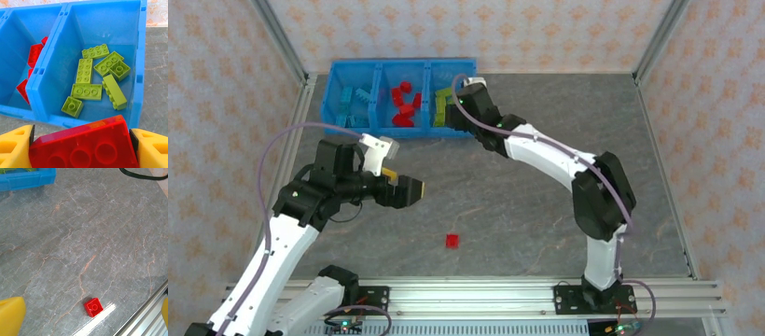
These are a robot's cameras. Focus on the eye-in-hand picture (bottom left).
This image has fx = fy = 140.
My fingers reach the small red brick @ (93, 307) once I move 0.2 cm right, 18.0 cm down and 16.2 cm forward.
